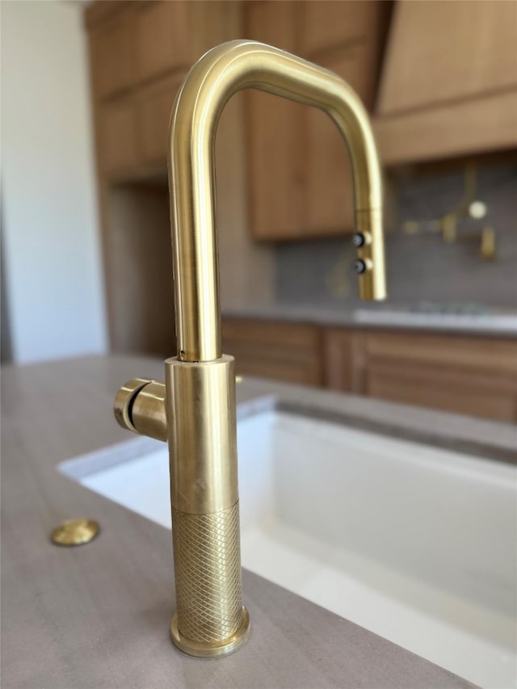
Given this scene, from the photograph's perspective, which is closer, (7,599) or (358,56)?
(7,599)

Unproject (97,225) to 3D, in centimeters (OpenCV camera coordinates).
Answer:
(-85, -62, 282)

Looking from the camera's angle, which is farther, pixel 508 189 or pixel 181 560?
pixel 508 189

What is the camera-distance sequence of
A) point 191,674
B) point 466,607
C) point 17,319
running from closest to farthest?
point 191,674 < point 466,607 < point 17,319

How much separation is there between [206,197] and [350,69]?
1777mm

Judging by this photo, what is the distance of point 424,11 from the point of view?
0.48m

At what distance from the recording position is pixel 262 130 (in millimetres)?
2326

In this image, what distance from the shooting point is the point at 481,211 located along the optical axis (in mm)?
2229

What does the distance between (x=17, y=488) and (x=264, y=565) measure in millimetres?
279

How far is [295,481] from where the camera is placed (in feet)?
2.45

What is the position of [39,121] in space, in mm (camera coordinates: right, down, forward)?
(-410, -419, 1007)

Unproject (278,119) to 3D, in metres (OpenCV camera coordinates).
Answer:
(0.09, -1.01, 2.40)

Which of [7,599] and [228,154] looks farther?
[228,154]

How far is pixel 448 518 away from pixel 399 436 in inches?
4.6

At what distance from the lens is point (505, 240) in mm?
2203

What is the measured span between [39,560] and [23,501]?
0.40ft

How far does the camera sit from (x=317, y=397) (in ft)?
2.78

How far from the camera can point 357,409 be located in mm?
769

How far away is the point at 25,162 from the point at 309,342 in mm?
1507

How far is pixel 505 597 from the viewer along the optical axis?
0.53m

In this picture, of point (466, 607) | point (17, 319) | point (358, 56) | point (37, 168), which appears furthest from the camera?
point (17, 319)

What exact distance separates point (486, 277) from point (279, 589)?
7.11 ft

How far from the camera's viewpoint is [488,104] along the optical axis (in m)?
1.80
